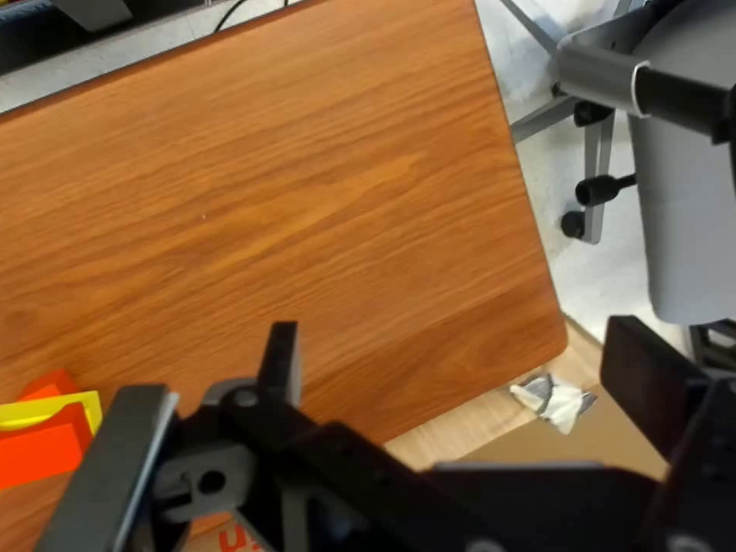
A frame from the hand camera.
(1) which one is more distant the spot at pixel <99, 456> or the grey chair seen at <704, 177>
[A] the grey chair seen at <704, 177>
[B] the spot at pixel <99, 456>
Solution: [A]
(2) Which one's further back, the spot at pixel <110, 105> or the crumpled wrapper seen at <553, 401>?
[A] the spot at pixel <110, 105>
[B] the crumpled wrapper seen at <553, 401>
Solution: [B]
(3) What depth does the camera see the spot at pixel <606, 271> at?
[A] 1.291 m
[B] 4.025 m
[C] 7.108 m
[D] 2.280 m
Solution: [A]
